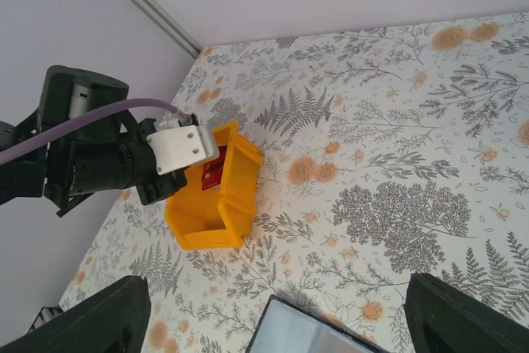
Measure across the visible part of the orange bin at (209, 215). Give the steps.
Actual size ≈ 19.1 cm
Edge pixels: (189, 249), (252, 143)
Size in pixels = √((252 - 189)² + (249 - 143)²) = 123 px
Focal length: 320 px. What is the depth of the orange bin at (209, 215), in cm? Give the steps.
Depth = focal length × actual size / size in pixels = 320 × 19.1 / 123 = 49.7 cm
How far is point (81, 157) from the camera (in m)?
0.312
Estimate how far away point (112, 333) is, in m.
0.078
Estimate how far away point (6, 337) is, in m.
0.685
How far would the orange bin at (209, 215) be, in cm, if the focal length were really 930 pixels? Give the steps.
Depth = focal length × actual size / size in pixels = 930 × 19.1 / 123 = 144.4 cm
